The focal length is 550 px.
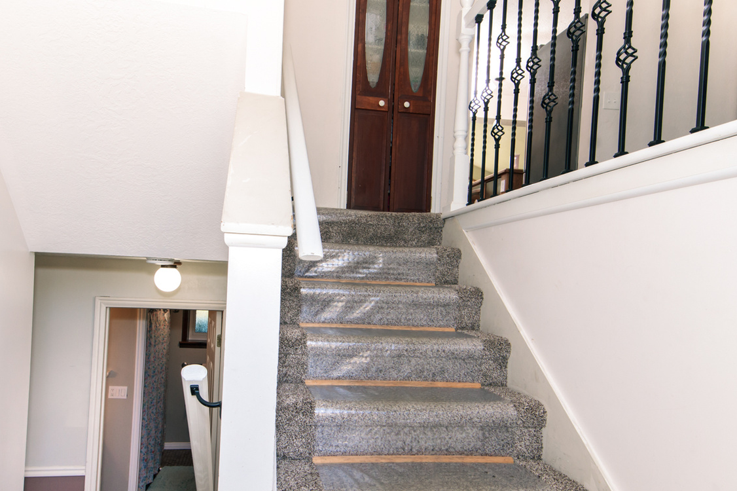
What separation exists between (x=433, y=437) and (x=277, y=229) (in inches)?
38.1

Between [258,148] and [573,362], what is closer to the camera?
[258,148]

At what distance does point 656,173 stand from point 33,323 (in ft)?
10.4

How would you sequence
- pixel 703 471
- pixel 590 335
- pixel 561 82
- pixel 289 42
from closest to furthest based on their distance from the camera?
pixel 703 471 → pixel 590 335 → pixel 289 42 → pixel 561 82

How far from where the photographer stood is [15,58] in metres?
1.69

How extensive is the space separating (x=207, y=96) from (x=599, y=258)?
1.38 m

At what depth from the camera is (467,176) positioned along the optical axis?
2.79m

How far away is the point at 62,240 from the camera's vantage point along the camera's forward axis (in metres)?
2.44

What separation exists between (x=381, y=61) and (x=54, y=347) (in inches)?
109

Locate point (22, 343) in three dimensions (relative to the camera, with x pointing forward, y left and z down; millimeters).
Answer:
(2356, 1575, 444)

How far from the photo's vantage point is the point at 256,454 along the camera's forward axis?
1.20 metres

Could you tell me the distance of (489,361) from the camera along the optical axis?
210cm

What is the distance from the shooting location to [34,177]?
6.94 feet

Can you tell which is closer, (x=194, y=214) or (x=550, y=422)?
(x=550, y=422)

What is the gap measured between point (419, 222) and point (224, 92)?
125 centimetres

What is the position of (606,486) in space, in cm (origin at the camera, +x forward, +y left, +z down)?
(152, -64, 66)

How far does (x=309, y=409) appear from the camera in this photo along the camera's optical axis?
1687 millimetres

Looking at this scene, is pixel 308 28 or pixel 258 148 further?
pixel 308 28

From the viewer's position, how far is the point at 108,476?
4.63m

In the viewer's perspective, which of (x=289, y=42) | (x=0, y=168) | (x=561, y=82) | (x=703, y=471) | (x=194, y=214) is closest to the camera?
(x=703, y=471)

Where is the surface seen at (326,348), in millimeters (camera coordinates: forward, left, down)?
(1995, 162, 381)

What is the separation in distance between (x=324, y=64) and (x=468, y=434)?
2559 mm

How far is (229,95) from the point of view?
77.0 inches
